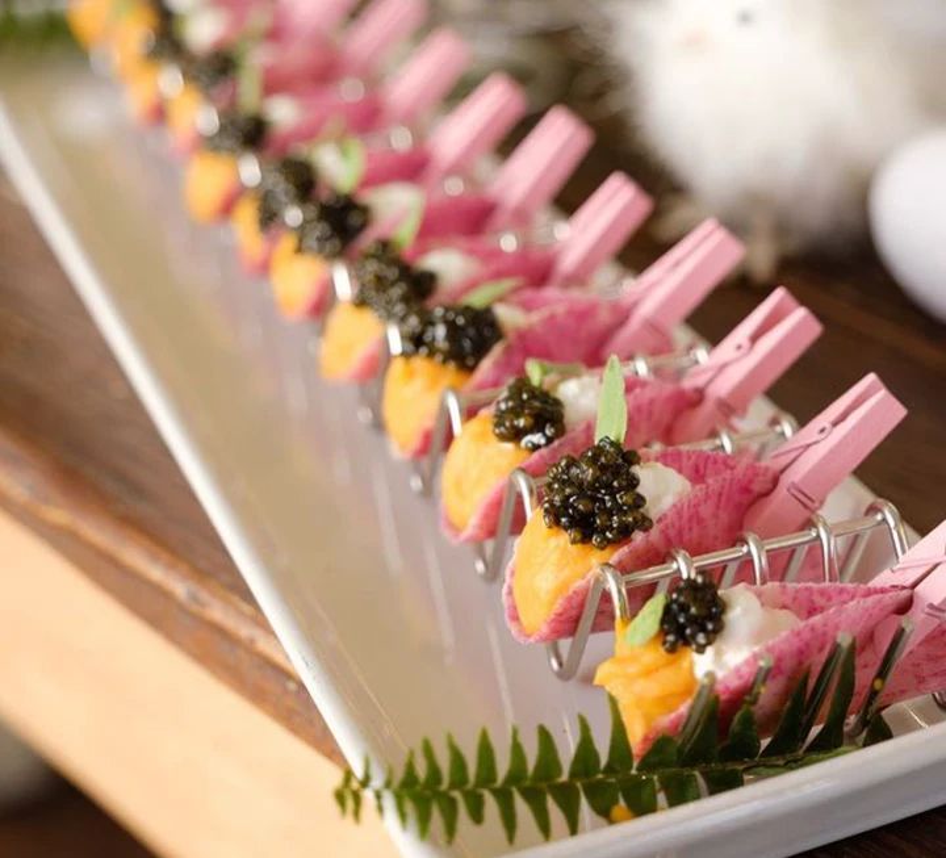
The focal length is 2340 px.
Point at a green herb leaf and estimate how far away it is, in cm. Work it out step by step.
Pixel: (611, 404)
Edges: (610, 438), (614, 355)
Size in the image = sqrt((614 - 610)^2 + (438 - 355)^2) = 83 px
Actual size ≈ 1.4 cm
Distance from the camera = focal length * actual size / size in the image = 2340 * 1.4 / 83 = 39.5 cm
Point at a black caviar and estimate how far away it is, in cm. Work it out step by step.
Pixel: (597, 496)
Edges: (561, 528), (639, 456)
Size in the image = sqrt((639 - 561)^2 + (528 - 456)^2) = 106 px
Actual size ≈ 1.7 cm
Distance from the camera = focal length * actual size / size in the image = 2340 * 1.7 / 106 = 37.5 cm
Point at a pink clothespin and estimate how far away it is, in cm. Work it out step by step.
Pixel: (825, 455)
Edges: (754, 531), (886, 388)
Size in the image = sqrt((886 - 754)^2 + (531 - 388)^2) = 195 px
Actual size ≈ 3.4 cm
Distance from the camera = focal length * actual size / size in the image = 2340 * 3.4 / 195 = 40.8 cm
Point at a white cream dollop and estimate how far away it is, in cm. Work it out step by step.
Pixel: (743, 631)
Edges: (695, 673), (769, 607)
Size in the image = sqrt((769 - 695)^2 + (673 - 607)^2) = 99 px
Actual size ≈ 1.5 cm
Distance from the camera = focal length * actual size / size in the image = 2340 * 1.5 / 99 = 35.5 cm
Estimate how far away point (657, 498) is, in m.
0.396
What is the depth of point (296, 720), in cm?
43.2
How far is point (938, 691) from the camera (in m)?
0.391
